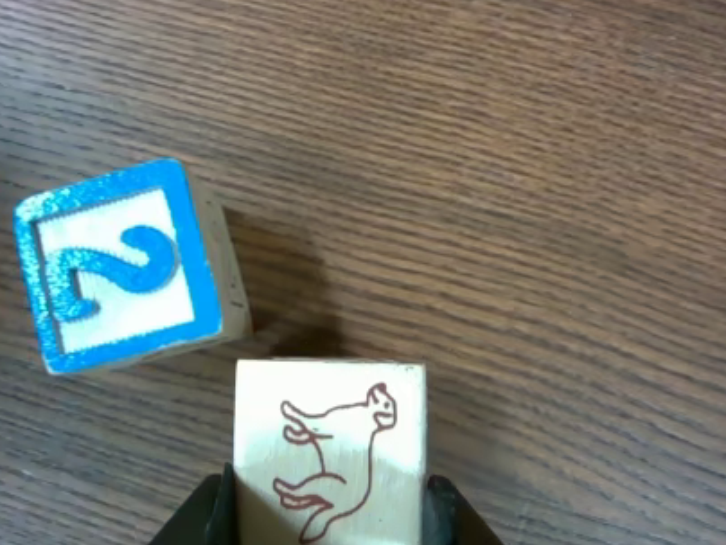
Is the blue cube at 115,267 located right or left of the gripper in the camera view?
A. left
B. right
A
camera frame: the location of the pale horse cube at 329,461 relative to the blue cube at 115,267, as left/right, up/down, forward/back distances?
A. 3.4 cm right; 3.0 cm up; 0.3 cm back
B. 3.4 cm right; 3.0 cm down; 0.3 cm back
C. 3.4 cm left; 3.0 cm down; 0.3 cm back
D. 3.4 cm left; 3.0 cm up; 0.3 cm back
B
